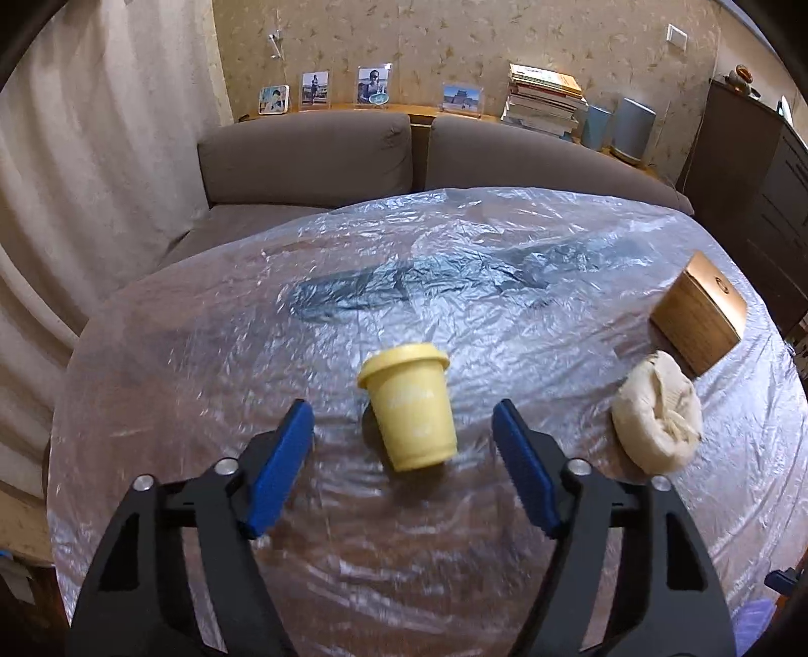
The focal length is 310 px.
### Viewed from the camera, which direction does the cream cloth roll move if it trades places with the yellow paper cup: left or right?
left

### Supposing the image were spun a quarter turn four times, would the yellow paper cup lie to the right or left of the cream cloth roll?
left

